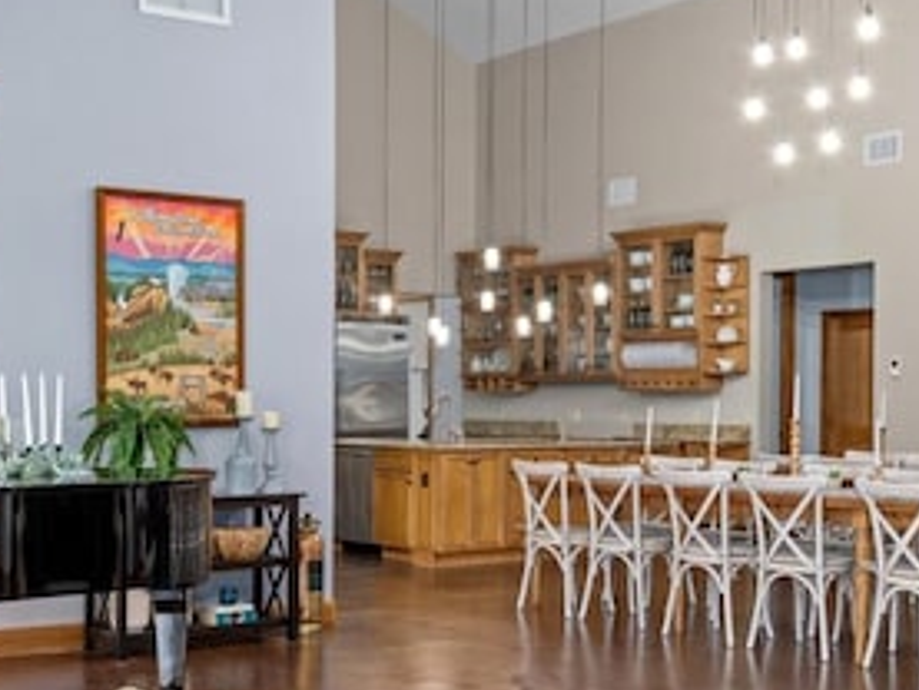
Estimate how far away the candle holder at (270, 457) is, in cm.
767.2
